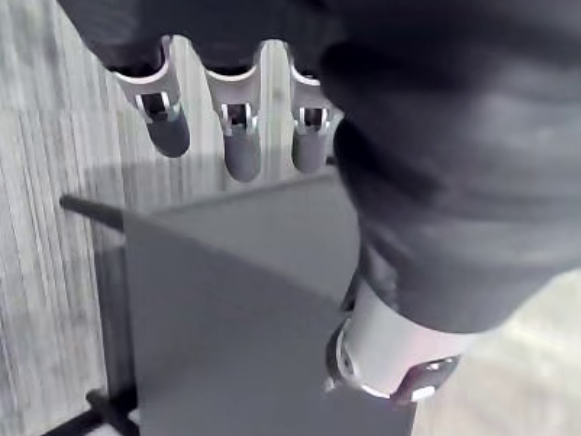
> Work out how far the surface at 168,387 is from the camera's viewpoint.
a) 60.2 centimetres b) 170.1 centimetres c) 285.9 centimetres d) 101.2 centimetres
a
> From where this photo was taken, how far away is the surface at 57,93?
a) 68.4 centimetres b) 98.0 centimetres
a
> How far away does the surface at 483,241 sit from the point where this was shot?
a) 12.9 centimetres b) 23.9 centimetres c) 6.9 centimetres d) 44.5 centimetres
c
> Depth-wise, which is further back, the surface at 283,399 or the surface at 570,70?
a) the surface at 570,70 b) the surface at 283,399
b
